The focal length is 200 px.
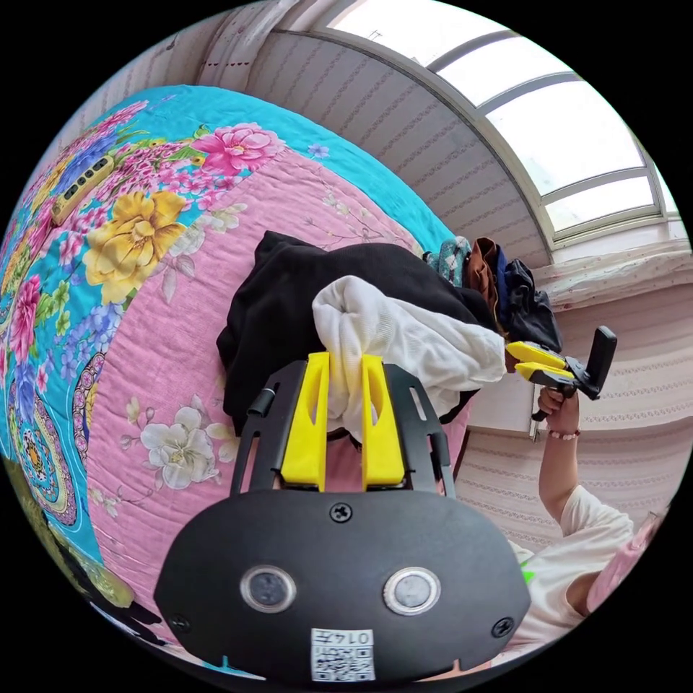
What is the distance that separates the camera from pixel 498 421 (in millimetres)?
1134

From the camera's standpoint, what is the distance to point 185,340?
25.0cm

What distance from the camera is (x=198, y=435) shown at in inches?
9.52

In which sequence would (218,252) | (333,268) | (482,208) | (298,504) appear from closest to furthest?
(298,504) < (333,268) < (218,252) < (482,208)

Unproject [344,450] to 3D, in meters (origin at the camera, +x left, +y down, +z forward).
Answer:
(0.007, 0.191, 0.370)

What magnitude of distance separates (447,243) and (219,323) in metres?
0.539

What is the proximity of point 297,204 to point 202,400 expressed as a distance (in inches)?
16.84

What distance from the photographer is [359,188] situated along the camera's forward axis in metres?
0.464

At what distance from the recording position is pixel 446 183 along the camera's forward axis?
87.0cm

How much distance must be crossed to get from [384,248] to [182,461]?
18.20 inches

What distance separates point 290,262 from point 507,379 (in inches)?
63.41

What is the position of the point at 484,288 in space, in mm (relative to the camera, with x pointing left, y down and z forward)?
(-286, -136, 357)

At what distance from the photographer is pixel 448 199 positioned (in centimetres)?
96.0

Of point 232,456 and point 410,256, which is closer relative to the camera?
point 232,456

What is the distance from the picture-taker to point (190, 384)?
0.809 ft

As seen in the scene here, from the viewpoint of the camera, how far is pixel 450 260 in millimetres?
435

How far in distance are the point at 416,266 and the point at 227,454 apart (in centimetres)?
42.8

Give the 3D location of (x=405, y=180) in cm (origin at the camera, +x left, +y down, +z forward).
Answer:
(-35.4, -106.8, 96.0)

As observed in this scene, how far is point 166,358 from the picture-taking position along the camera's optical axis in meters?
0.232

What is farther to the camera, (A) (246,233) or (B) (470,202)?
(B) (470,202)

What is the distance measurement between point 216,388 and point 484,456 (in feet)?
5.994

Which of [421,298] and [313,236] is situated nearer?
[421,298]

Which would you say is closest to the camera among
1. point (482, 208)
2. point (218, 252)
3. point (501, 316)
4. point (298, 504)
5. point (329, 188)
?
point (298, 504)
